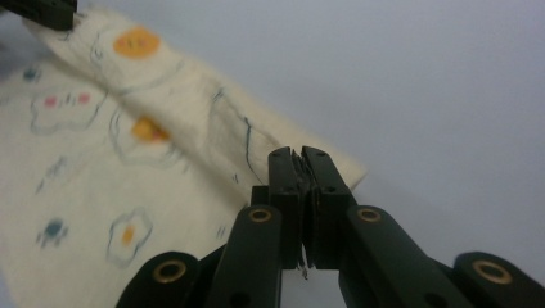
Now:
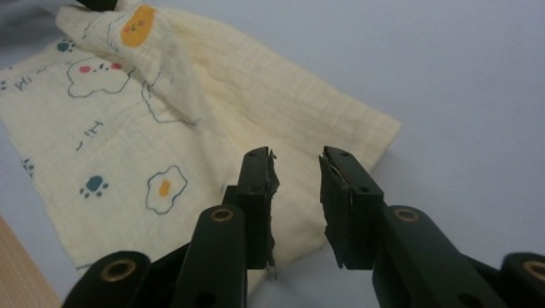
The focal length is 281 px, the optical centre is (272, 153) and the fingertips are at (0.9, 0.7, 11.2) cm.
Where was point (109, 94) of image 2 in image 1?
[75, 129]
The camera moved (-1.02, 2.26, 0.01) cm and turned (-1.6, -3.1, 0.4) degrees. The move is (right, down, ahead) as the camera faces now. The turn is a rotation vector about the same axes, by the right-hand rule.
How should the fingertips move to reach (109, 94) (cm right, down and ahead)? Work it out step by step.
In image 1: (75, 129)
Lens distortion: small
Corrected for the turn = (75, 129) rotated by (1.6, 3.1, -0.4) degrees = (96, 123)
Parallax in y = 123 − 94 = 29 px
Pixels from centre = 123 − 153 = -30 px
Depth = (focal length × move down − pixels from centre × move ahead) ÷ parallax = (281 × 2.26 − (-30) × 0.01) ÷ 29 = (635.06 − (-0.3)) ÷ 29 = 635.36 ÷ 29 = 21.9 cm
Right of the camera = (x − centre x) × depth ÷ focal length = (109 − 272) × 21.9 ÷ 281 = -12.7 cm
Down from the camera = (y − centre y) × depth ÷ focal length = (94 − 153) × 21.9 ÷ 281 = -4.6 cm
Offset = (right, down, depth) − fingertips = (-12.7, -4.6, 21.9) − (0.9, 0.7, 11.2) = (-13.6, -5.3, 10.7) cm
If I closed now, would that point be between the fingertips? no
